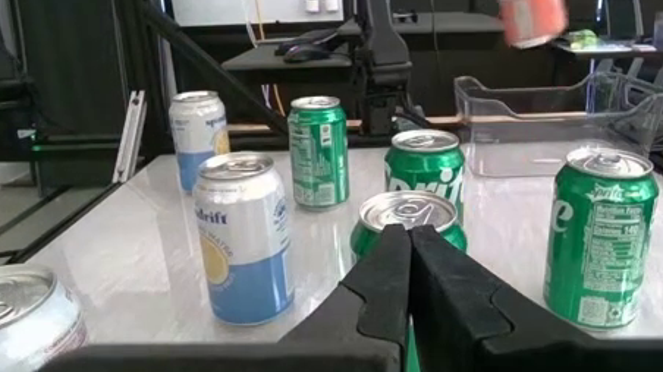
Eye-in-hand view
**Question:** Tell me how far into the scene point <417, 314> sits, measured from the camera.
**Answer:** It's 0.089 m away.

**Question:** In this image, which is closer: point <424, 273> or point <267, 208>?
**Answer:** Point <424, 273>, by the look of it.

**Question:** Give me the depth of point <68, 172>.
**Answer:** 0.823 m or so.

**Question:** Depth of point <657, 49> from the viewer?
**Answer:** I'd estimate 2.524 m.

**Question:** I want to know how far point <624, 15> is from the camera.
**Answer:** Around 2.711 m.

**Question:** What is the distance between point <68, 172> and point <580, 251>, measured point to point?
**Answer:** They're about 0.796 m apart.

